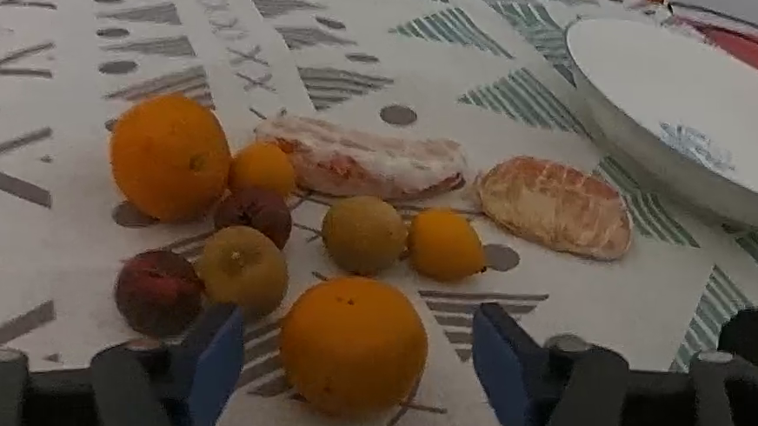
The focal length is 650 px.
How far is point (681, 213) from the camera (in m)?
0.290
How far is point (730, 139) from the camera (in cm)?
36.5
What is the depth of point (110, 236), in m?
0.204
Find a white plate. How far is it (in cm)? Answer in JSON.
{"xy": [699, 118], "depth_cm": 37.6}
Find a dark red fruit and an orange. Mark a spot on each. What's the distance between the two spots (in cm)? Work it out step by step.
Dark red fruit: pixel (260, 208), depth ≈ 20.4 cm
Orange: pixel (351, 334), depth ≈ 15.9 cm
Offset in the image plane ≈ 4.1 cm
Depth offset = 20.4 - 15.9 = 4.5 cm
Straight-line distance = sqrt(offset in the image plane^2 + depth offset^2) = sqrt(4.1^2 + 4.5^2) = 6.1 cm
